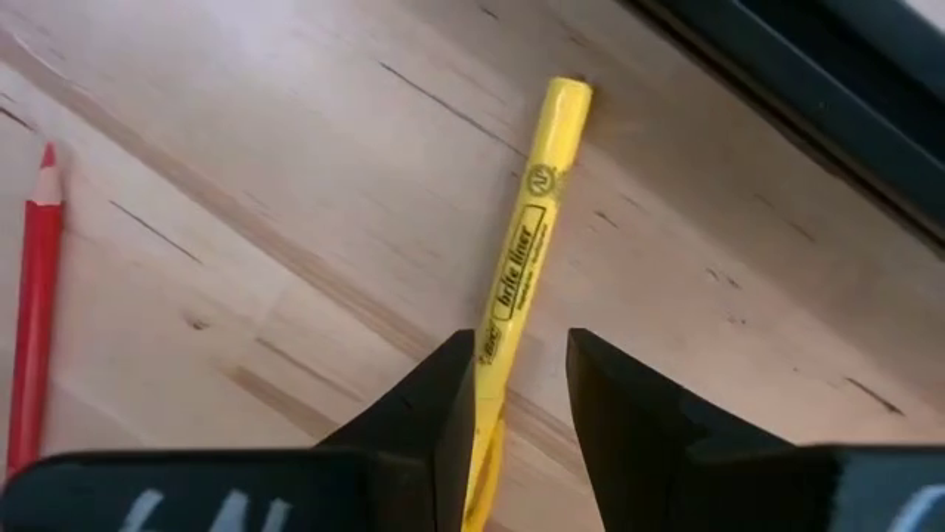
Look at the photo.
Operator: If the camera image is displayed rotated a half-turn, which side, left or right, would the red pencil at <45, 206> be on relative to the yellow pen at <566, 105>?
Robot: Right
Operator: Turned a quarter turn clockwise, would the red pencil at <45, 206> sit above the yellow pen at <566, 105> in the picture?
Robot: Yes
